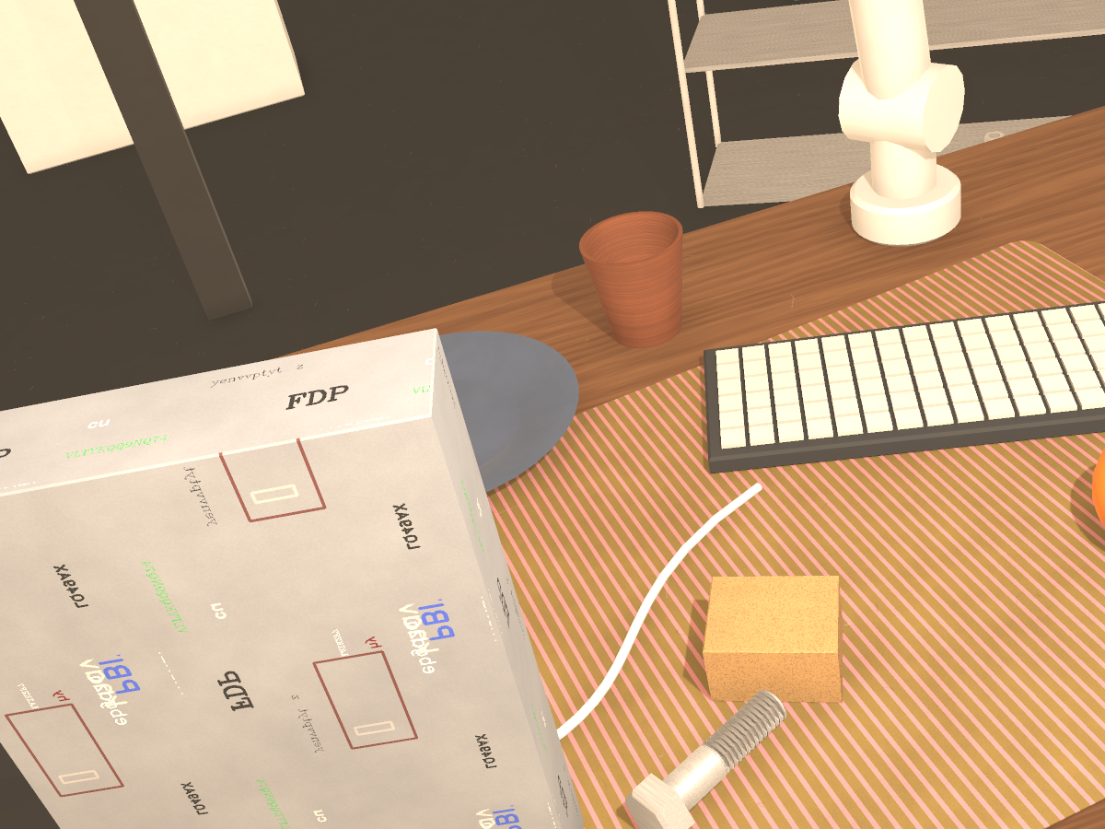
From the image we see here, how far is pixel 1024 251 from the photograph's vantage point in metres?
0.99

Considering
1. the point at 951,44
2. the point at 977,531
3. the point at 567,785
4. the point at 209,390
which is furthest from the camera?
the point at 951,44

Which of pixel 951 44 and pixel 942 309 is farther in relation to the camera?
pixel 951 44

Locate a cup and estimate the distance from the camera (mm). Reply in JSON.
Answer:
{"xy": [640, 285], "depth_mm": 946}

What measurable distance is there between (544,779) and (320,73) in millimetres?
3193

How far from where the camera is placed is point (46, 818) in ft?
5.12

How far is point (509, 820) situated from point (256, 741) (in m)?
0.12

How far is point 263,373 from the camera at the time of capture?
47.7 cm

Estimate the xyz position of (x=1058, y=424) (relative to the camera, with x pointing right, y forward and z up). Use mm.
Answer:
(319, 808, -6)

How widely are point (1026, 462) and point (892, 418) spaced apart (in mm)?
87

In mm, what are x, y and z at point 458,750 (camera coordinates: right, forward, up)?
(-39, 536, -140)

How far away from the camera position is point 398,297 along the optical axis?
2.42 metres

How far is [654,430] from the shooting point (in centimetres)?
90.4

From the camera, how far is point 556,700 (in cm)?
72.4

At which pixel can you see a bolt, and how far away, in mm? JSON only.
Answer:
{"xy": [704, 766], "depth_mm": 639}

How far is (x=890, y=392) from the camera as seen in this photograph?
2.822 feet

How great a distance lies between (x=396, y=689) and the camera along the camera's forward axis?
0.51 metres

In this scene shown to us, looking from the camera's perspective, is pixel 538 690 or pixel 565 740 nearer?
pixel 538 690

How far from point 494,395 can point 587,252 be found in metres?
0.13
